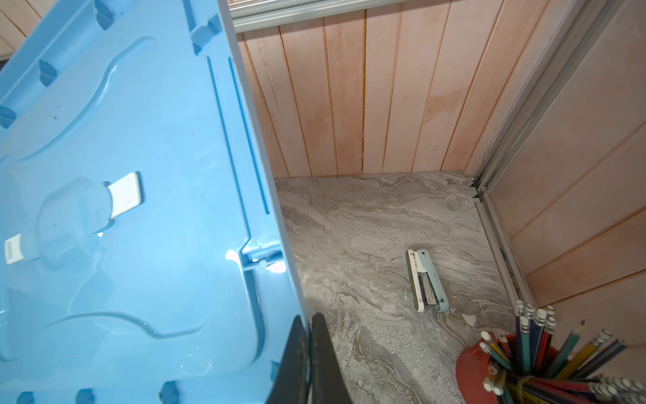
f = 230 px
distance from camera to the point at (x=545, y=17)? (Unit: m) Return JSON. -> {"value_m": 0.323}
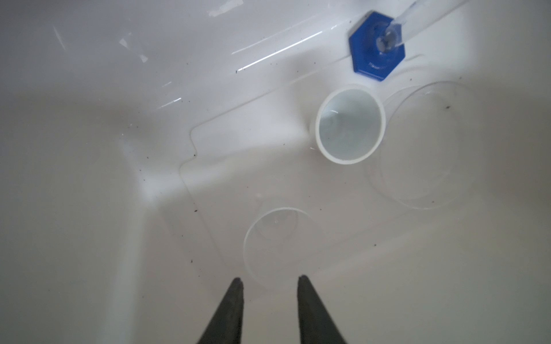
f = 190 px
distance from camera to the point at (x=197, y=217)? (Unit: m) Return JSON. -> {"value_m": 0.161}
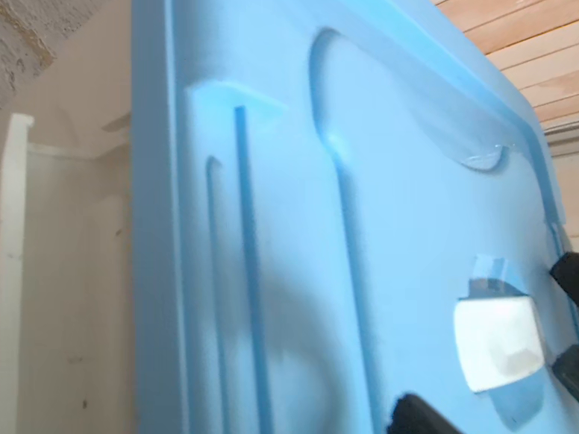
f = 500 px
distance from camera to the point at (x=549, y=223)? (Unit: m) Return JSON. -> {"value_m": 0.348}
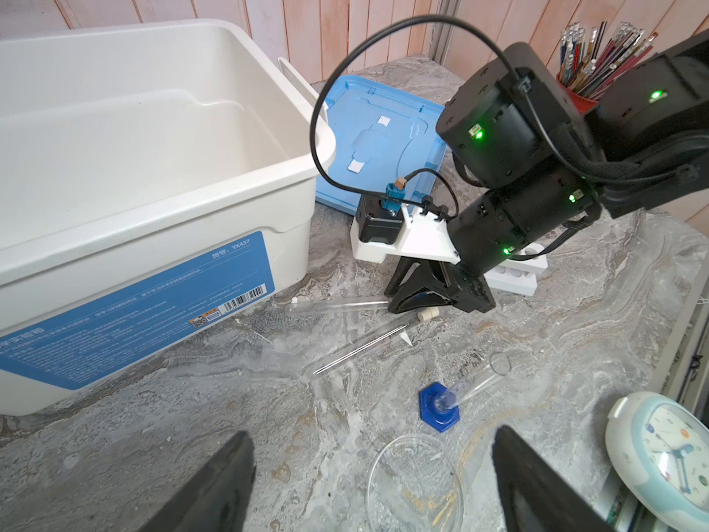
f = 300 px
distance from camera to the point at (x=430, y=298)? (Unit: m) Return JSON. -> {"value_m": 0.314}
